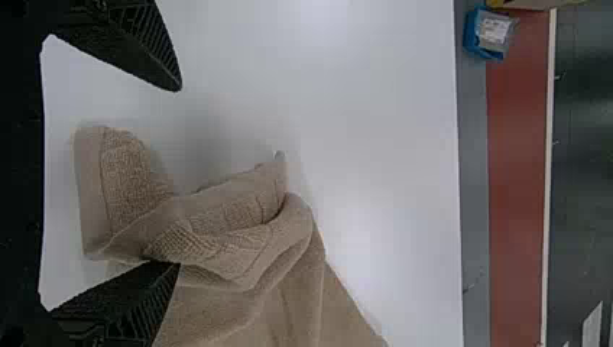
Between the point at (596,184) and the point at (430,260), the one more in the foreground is the point at (430,260).
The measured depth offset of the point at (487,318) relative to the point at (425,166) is 1.79 m.
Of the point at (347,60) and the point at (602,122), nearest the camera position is the point at (347,60).
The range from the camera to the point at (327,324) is 0.36 m.
